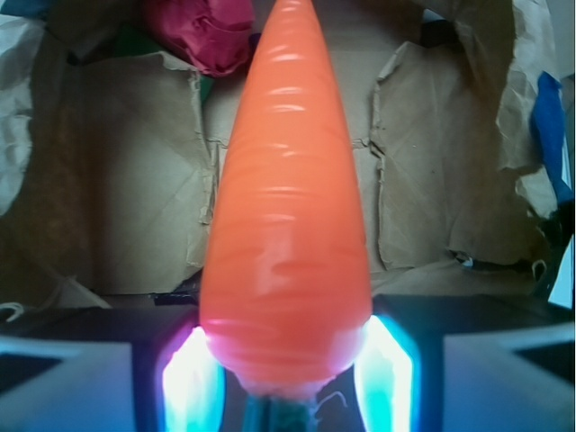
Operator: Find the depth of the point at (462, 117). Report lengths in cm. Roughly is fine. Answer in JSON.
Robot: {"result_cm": 19}
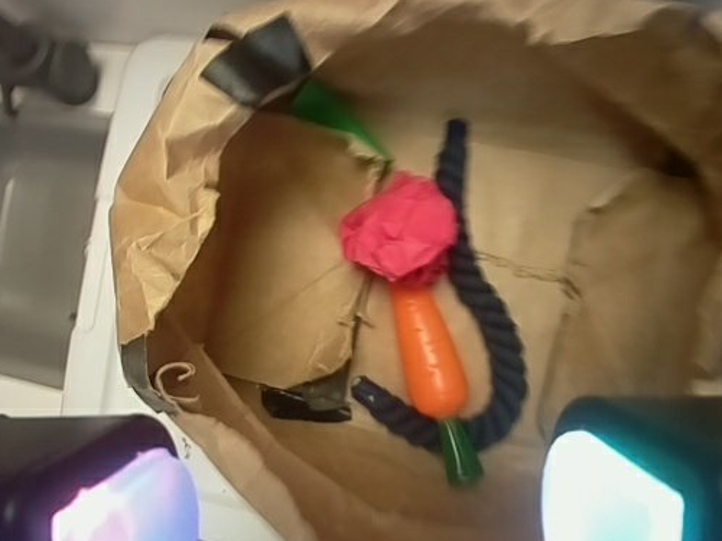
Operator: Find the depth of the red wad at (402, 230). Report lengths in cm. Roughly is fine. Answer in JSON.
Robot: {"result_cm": 20}
